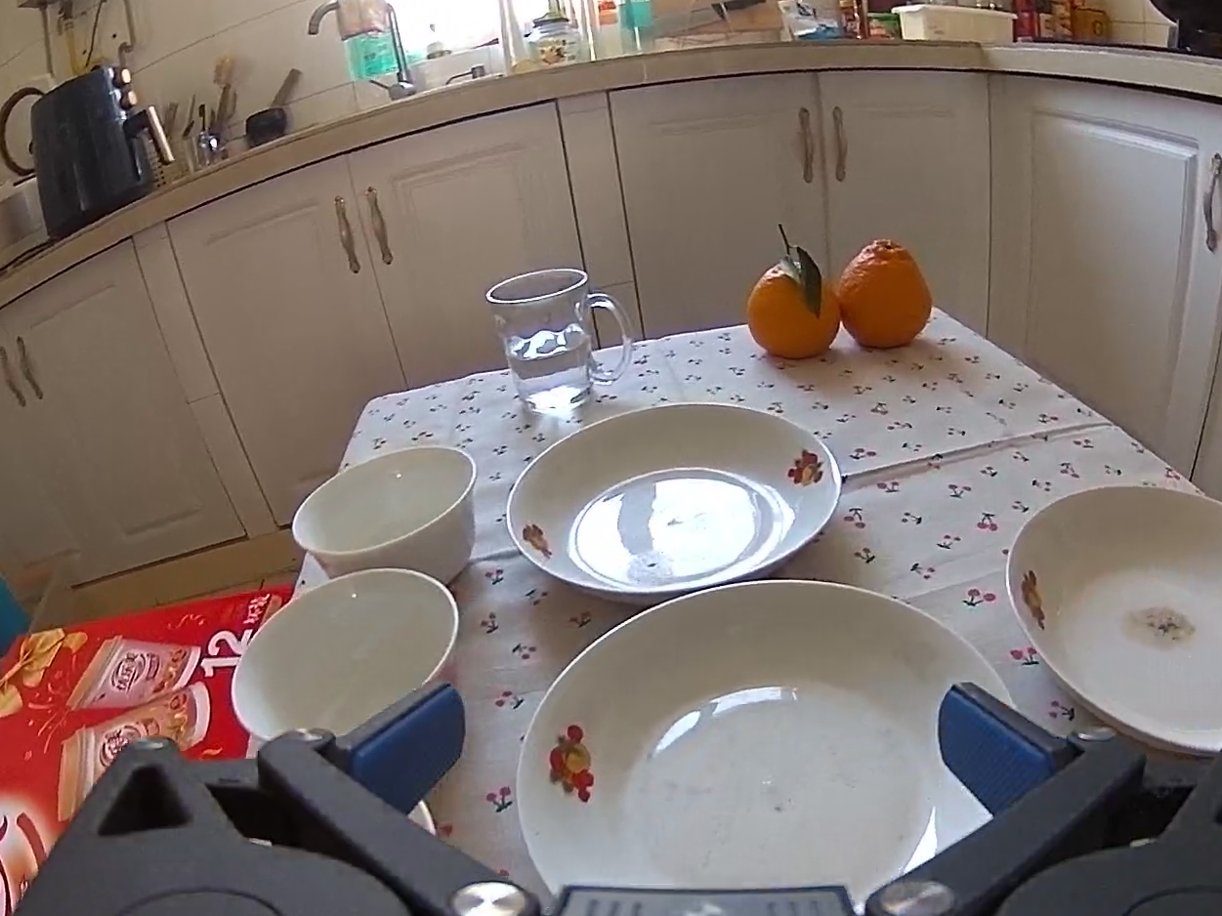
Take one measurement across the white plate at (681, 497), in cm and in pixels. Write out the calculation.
Real size ≈ 17.9 cm
Edge pixels: (512, 537), (834, 461)
Apparent size = √((834 − 512)² + (537 − 461)²) = 331 px
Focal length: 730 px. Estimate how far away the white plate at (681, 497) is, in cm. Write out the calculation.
Distance from the camera = focal length × real size / apparent size = 730 × 17.9 / 331 = 39.5 cm
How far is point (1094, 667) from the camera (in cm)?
28.7
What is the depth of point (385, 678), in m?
0.314
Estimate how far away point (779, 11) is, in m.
1.377
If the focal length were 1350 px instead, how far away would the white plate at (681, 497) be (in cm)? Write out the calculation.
Distance from the camera = focal length × real size / apparent size = 1350 × 17.9 / 331 = 73.0 cm
